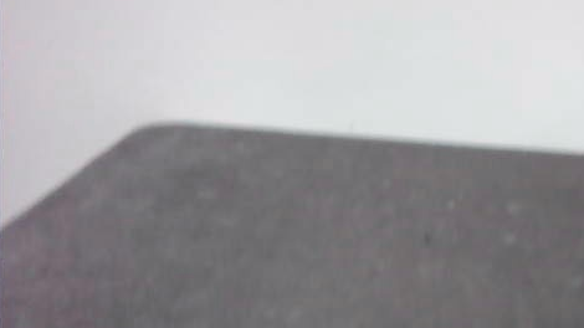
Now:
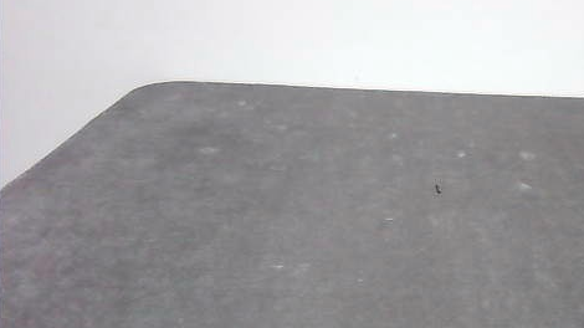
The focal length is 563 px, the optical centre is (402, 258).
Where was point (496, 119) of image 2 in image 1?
[485, 171]
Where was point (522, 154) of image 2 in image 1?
[509, 207]
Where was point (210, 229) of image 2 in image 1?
[206, 273]
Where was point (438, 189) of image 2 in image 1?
[427, 239]
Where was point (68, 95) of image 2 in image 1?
[70, 132]
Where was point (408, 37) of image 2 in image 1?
[402, 91]
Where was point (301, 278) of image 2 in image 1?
[293, 325]
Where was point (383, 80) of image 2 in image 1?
[377, 129]
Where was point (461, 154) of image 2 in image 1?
[451, 205]
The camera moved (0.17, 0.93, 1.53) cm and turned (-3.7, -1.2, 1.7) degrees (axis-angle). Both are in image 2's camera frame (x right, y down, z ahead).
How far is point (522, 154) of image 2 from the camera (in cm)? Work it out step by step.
Same point in image 1: (509, 207)
Lens distortion: small
Without the rotation = (509, 207) rotated by (3.7, 1.2, -1.7) degrees = (520, 166)
Shift in y = 166 - 154 = 12 px
Pixels from centre = 166 - 258 = -92 px
Depth = (focal length * move down - pixels from centre * move ahead) / shift = (563 * 0.93 - (-92) * 1.53) / 12 = (523.59 - (-140.76)) / 12 = 664.35 / 12 = 55.4 cm
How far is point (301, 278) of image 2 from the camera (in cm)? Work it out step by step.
Same point in image 1: (293, 325)
Lens distortion: small
Without the rotation = (293, 325) rotated by (3.7, 1.2, -1.7) degrees = (307, 291)
Shift in y = 291 - 278 = 13 px
Pixels from centre = 291 - 258 = 33 px
Depth = (focal length * move down - pixels from centre * move ahead) / shift = (563 * 0.93 - 33 * 1.53) / 13 = (523.59 - 50.49) / 13 = 473.1 / 13 = 36.4 cm
